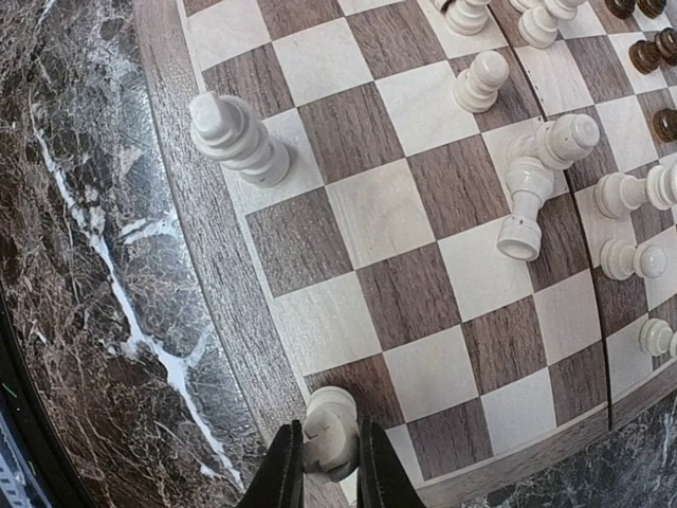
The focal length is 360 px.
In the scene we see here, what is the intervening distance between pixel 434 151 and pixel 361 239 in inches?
1.57

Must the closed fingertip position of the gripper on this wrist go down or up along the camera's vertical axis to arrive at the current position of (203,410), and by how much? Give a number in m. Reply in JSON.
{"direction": "down", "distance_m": 0.022}

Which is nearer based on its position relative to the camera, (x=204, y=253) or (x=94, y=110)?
(x=204, y=253)

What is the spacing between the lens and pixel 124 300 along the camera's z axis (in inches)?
6.13

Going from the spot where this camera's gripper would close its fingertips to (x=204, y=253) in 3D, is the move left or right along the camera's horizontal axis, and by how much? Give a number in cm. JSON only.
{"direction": "left", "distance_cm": 4.5}

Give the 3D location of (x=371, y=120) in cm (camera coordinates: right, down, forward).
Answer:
(1.5, -4.7, 12.0)

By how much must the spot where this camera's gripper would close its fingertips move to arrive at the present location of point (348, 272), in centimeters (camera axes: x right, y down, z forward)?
(0.6, -4.6, 2.9)

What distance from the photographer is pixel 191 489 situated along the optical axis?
0.158 metres

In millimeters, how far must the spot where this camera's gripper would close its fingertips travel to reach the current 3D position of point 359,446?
16

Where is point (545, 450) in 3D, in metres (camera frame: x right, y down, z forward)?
(0.092, 0.083, 0.120)

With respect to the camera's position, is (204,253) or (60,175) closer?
(204,253)

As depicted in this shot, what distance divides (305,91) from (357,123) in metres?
0.022

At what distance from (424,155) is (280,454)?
10.2 cm

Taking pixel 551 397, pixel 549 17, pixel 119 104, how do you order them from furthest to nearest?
pixel 119 104, pixel 551 397, pixel 549 17

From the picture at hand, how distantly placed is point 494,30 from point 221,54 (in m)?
0.108

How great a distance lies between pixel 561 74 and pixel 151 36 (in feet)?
0.564

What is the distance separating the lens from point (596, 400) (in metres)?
0.117

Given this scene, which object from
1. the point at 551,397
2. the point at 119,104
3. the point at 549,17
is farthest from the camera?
the point at 119,104

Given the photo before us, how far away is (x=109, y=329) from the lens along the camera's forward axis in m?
0.157

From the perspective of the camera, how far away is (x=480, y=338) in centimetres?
12.0

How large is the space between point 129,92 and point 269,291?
0.413 ft

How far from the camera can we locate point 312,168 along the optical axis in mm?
122

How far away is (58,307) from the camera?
0.159m

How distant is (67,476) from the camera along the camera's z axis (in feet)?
0.543

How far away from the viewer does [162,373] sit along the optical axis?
0.511ft

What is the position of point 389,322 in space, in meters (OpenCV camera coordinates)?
(0.021, 0.023, 0.123)
